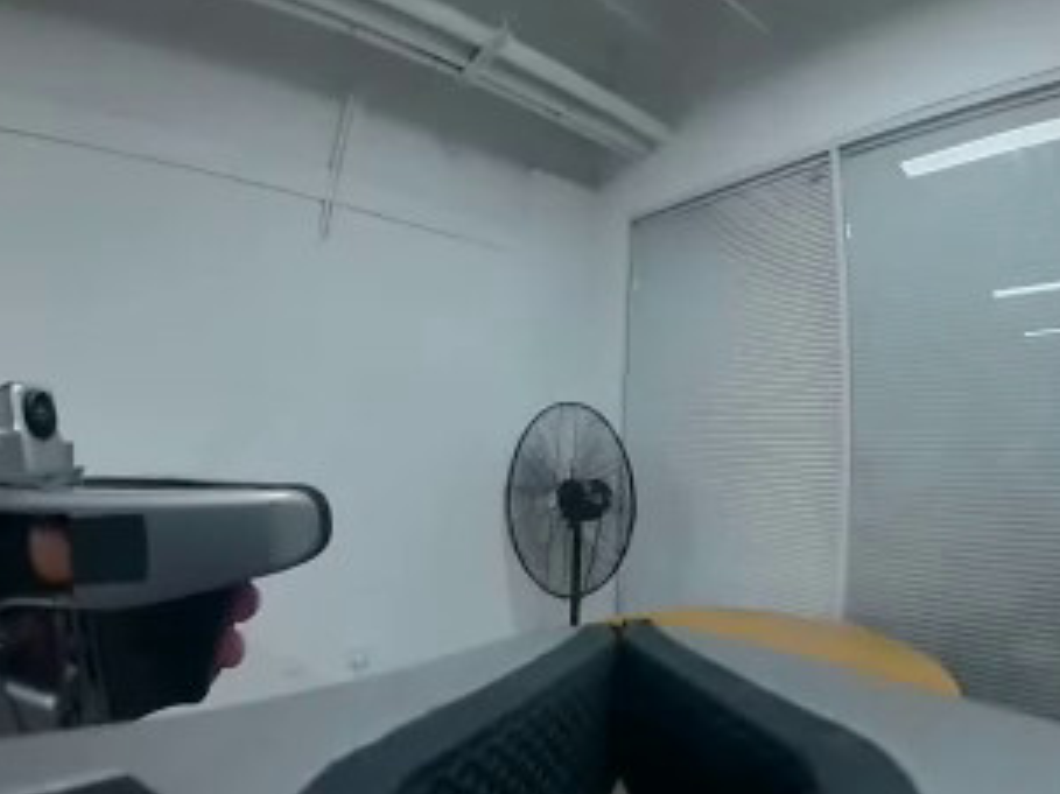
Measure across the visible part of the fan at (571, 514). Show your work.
Real size ≈ 53.7 cm
Opposite edges: (509, 514), (634, 514)
Size in the image = 634 - 509 = 125 px
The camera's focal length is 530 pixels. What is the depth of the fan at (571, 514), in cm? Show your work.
Depth = focal length * real size / size in the image = 530 * 53.7 / 125 = 227.7 cm
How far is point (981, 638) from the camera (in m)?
1.273
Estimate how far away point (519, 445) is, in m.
2.215
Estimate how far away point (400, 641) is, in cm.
197.5
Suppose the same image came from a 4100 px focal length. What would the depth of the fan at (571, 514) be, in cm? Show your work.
Depth = focal length * real size / size in the image = 4100 * 53.7 / 125 = 1761.4 cm
